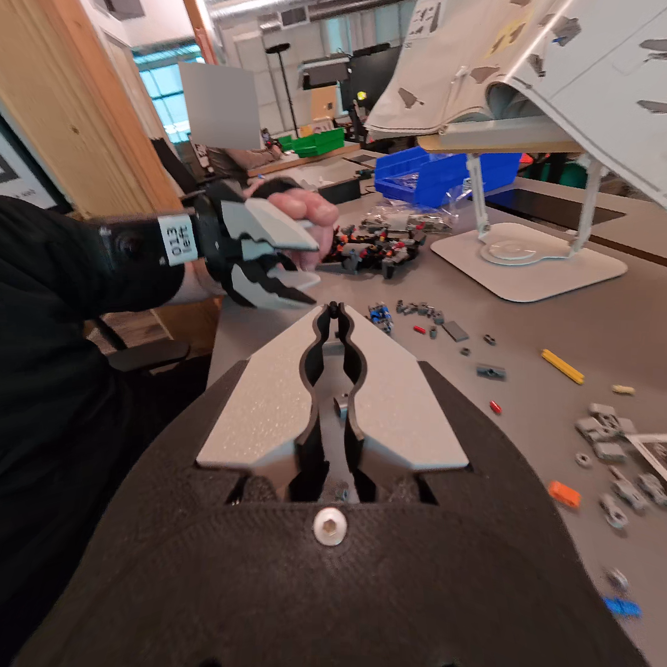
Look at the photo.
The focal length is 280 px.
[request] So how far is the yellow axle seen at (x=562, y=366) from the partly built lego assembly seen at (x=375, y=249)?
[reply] Around 12.5 in.
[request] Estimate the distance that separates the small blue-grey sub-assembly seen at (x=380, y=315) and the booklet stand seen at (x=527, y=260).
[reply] Around 9.3 in.
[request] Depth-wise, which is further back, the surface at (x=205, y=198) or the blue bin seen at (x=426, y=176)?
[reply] The blue bin seen at (x=426, y=176).
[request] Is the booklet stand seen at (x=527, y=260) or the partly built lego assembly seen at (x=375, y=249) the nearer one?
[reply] The booklet stand.
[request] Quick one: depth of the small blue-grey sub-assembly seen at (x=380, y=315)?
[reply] Around 14.1 in.
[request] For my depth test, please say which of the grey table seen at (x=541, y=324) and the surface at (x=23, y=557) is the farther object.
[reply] The grey table seen at (x=541, y=324).
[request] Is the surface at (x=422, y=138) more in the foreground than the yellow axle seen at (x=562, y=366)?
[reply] No.
